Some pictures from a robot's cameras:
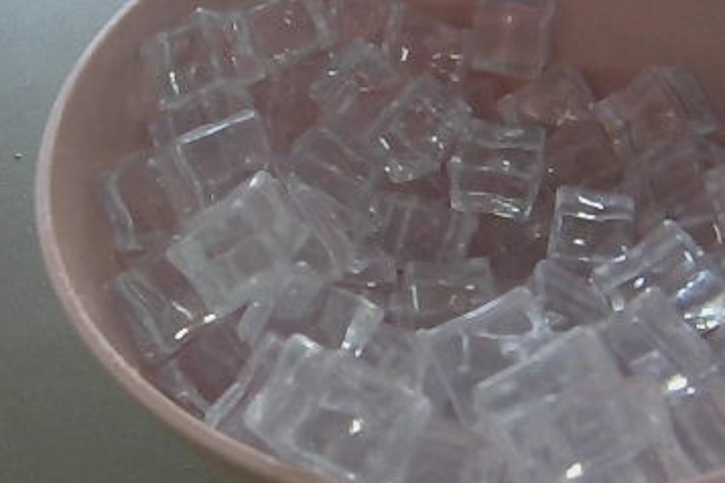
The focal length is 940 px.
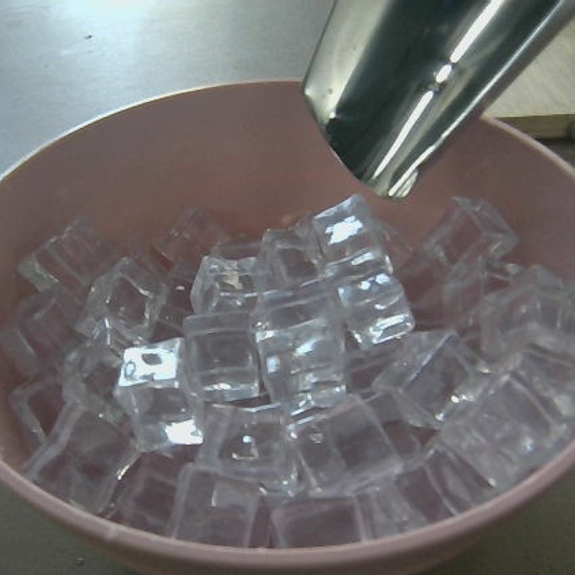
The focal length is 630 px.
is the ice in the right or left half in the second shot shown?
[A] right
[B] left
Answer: B
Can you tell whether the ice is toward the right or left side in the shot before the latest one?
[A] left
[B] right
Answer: B
